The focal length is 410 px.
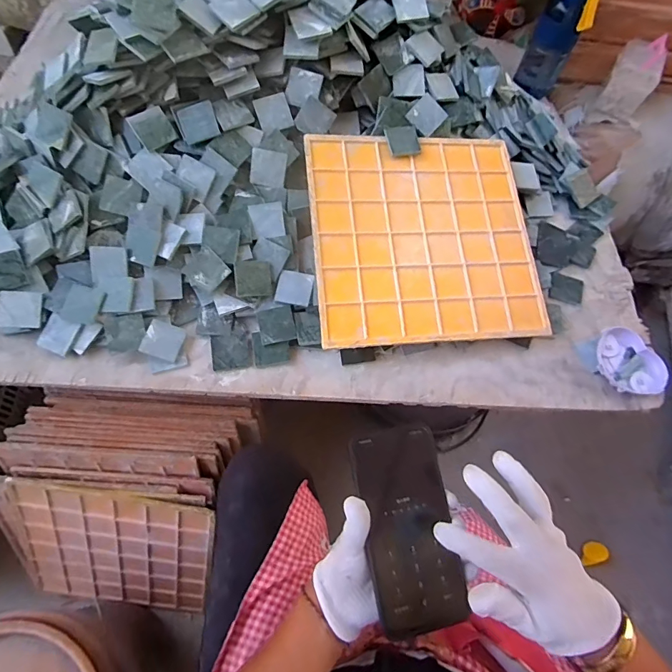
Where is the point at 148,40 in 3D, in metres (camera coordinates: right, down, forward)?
(-0.236, -0.372, 0.515)

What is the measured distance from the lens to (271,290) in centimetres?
57.5

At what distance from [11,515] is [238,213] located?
0.626 meters

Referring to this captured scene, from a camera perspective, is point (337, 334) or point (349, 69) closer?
point (337, 334)

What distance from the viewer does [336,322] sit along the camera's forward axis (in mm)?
535

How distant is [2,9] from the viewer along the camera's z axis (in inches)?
40.61

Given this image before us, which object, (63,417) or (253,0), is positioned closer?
(253,0)

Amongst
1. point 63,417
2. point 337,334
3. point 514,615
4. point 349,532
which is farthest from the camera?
point 63,417

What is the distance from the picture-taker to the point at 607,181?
35.39 inches

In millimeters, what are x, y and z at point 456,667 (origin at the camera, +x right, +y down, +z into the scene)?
(114, 313, 386)

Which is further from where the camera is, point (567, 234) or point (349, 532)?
point (567, 234)

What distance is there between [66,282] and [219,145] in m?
0.282

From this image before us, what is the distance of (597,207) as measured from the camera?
0.705 m

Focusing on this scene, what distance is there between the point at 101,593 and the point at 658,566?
114.3 cm

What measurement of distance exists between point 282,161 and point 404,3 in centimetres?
28.8

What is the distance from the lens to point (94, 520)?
0.676 meters

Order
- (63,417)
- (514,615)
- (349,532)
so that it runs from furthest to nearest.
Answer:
(63,417) → (349,532) → (514,615)

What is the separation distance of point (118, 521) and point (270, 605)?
0.353 meters

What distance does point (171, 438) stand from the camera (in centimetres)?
66.2

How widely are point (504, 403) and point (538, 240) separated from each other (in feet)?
0.925

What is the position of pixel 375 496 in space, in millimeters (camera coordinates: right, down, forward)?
(35, 142, 361)

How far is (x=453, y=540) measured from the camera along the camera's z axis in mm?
318

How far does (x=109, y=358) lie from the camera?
559mm
